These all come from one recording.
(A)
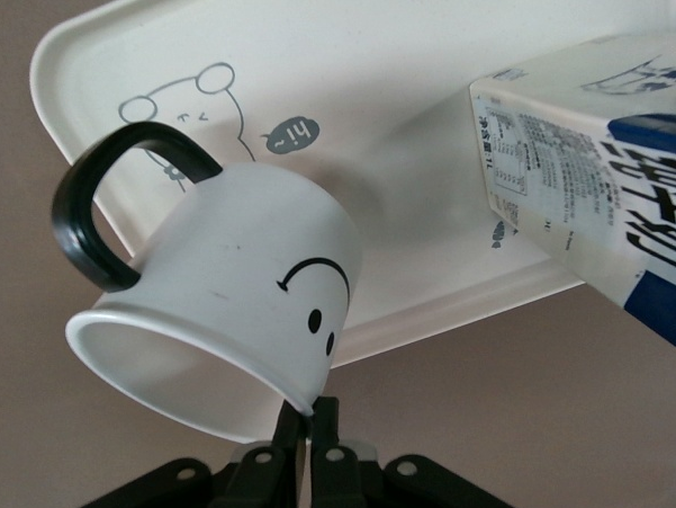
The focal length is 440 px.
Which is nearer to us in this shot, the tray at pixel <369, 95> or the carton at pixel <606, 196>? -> In the comparison between the tray at pixel <369, 95> and the carton at pixel <606, 196>, the closer to the camera is the carton.
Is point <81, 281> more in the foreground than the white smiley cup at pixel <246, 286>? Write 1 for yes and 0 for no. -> 0
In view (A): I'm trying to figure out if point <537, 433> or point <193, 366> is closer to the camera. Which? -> The nearer to the camera, of point <537, 433> and point <193, 366>, is point <193, 366>.
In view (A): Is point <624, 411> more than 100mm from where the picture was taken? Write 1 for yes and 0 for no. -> 1
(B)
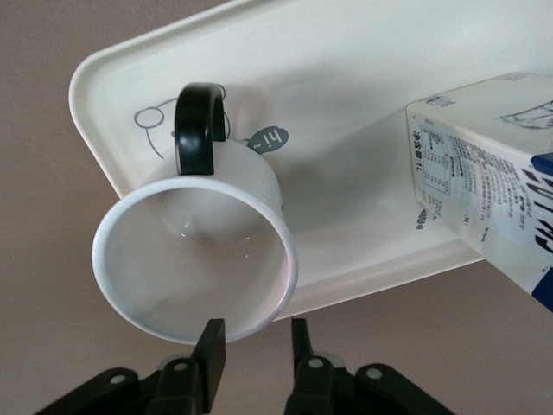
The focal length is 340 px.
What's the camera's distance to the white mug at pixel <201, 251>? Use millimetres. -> From where the picture was taken, the white mug at pixel <201, 251> is about 230mm away.
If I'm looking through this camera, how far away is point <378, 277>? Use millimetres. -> Point <378, 277> appears at a camera distance of 274mm.
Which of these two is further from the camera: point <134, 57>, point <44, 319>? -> Of point <134, 57> and point <44, 319>, the camera is farther from point <44, 319>.
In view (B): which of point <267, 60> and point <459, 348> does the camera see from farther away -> Checking point <267, 60> against point <459, 348>, the farther from the camera turns out to be point <459, 348>.
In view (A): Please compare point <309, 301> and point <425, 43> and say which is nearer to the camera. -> Comparing point <309, 301> with point <425, 43>, the nearer to the camera is point <309, 301>.
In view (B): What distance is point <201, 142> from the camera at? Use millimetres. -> Along the camera's viewing axis, point <201, 142> is 142mm out.
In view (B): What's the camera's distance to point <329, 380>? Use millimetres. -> Seen from the camera, point <329, 380> lies at a depth of 107mm.
